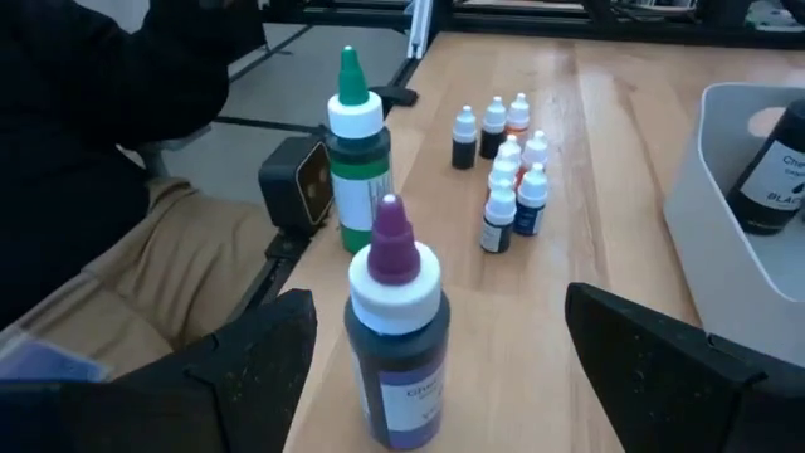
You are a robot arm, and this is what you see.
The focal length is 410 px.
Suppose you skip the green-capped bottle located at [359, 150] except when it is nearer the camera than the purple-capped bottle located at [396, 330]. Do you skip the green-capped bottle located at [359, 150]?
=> yes
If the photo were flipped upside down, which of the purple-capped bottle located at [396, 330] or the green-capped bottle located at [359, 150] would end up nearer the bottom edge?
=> the green-capped bottle
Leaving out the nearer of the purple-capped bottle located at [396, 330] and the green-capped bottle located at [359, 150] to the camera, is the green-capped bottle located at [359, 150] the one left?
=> yes
